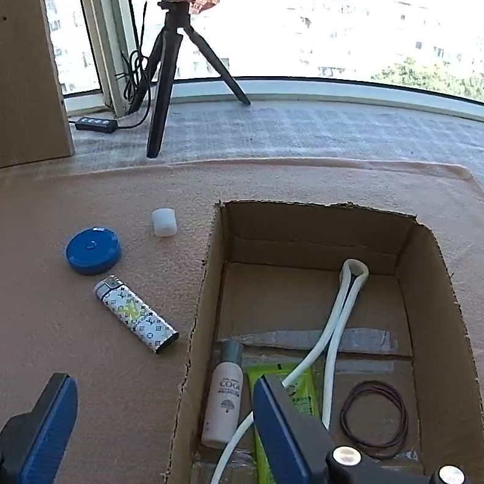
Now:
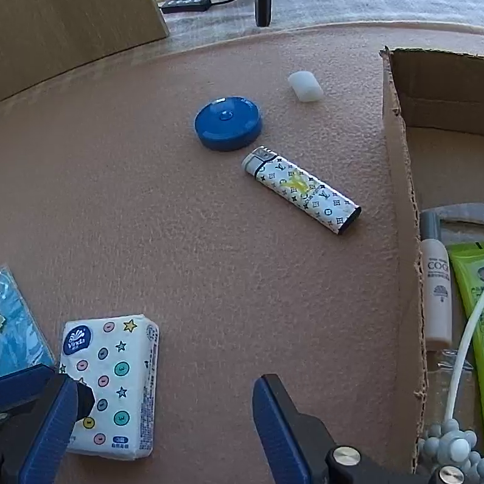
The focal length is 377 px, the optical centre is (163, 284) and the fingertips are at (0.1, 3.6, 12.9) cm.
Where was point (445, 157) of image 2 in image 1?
[267, 290]
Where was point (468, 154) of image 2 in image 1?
[291, 287]
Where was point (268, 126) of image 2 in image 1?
[125, 256]
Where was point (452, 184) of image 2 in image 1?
[266, 314]
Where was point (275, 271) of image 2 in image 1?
[103, 378]
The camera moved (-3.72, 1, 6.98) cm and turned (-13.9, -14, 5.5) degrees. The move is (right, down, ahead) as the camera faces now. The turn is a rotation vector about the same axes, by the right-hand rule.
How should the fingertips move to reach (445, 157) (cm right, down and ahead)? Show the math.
In image 1: (267, 290)
Lens distortion: too large to triangulate
Depth by eye ≈ 18.3 cm
Right of the camera ≈ 18.3 cm
Down from the camera ≈ -8.3 cm
From the fingertips = (right, down, depth) - fingertips = (18.3, -8.3, 18.3) - (0.1, 3.6, 12.9) = (18.2, -11.9, 5.4) cm
Would the fingertips close on that exact spot? no
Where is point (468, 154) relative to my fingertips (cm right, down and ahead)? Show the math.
In image 1: (291, 287)
Lens distortion: too large to triangulate
Depth by eye ≈ 17.7 cm
Right of the camera ≈ 20.3 cm
Down from the camera ≈ -8.6 cm
From the fingertips = (right, down, depth) - fingertips = (20.3, -8.6, 17.7) - (0.1, 3.6, 12.9) = (20.2, -12.2, 4.8) cm
Would the fingertips close on that exact spot? no
